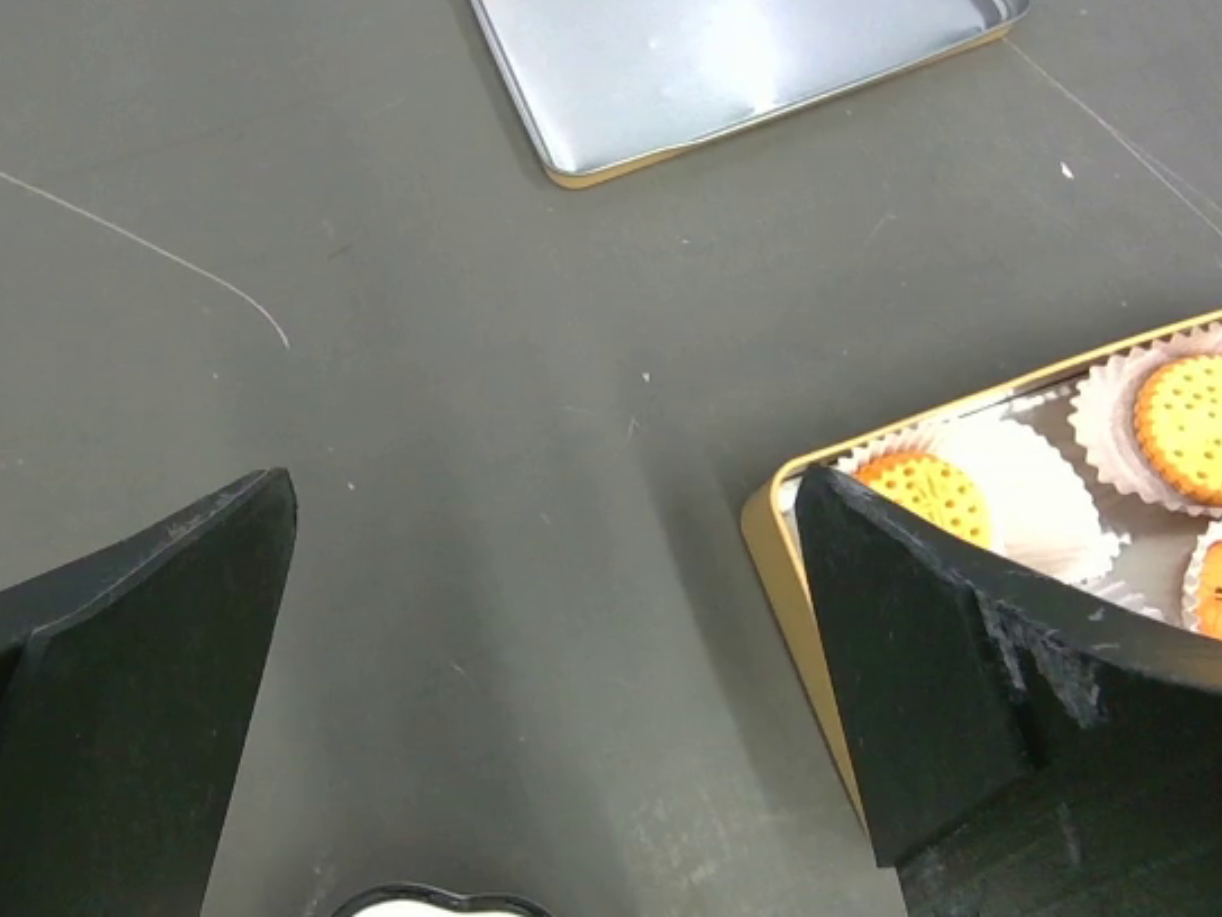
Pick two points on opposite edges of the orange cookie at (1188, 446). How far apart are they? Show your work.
Actual span ≈ 4.4 cm
Opposite edges: (1188, 358), (1188, 497)
Span in pixels = 497 − 358 = 139 px
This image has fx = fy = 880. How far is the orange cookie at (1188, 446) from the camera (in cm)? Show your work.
Distance = focal length × actual span / span in pixels = 880 × 4.4 / 139 = 27.9 cm
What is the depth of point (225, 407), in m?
0.304
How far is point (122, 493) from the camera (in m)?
0.298
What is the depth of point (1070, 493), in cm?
25.6
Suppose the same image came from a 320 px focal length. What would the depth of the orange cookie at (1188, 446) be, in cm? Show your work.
Distance = focal length × actual span / span in pixels = 320 × 4.4 / 139 = 10.1 cm
